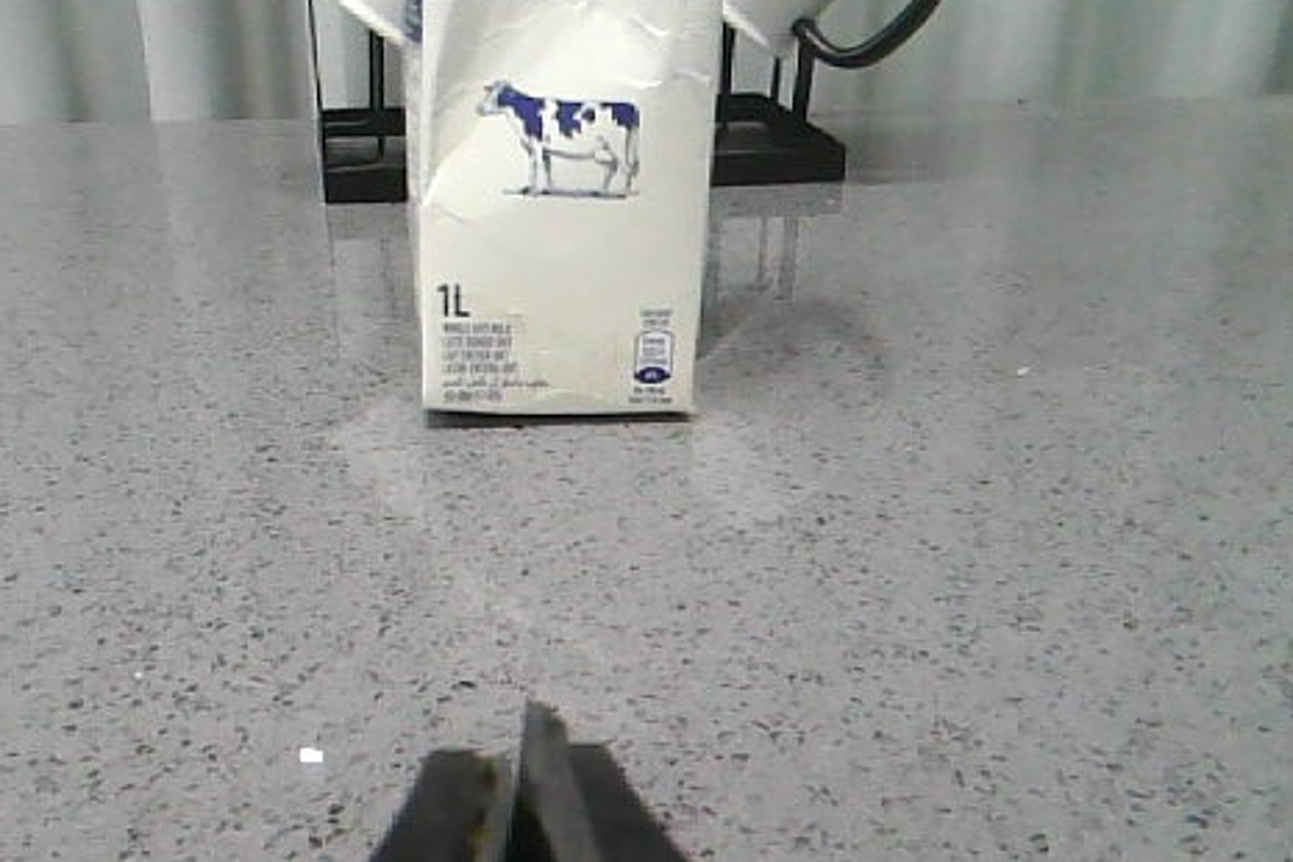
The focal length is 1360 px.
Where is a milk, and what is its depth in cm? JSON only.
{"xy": [557, 196], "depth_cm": 33.2}
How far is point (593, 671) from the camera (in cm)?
25.9
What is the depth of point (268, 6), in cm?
71.7
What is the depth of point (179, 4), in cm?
70.4
